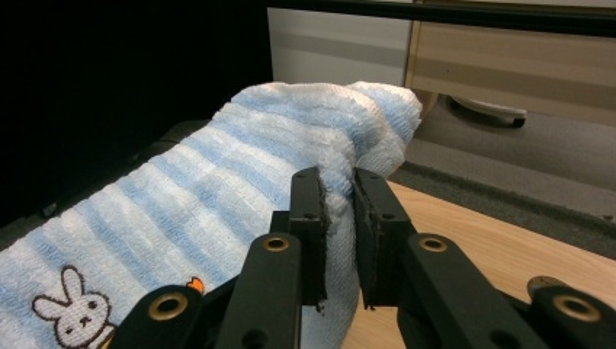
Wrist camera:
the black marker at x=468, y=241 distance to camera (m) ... No black marker in this image.
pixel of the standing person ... Not in the image.
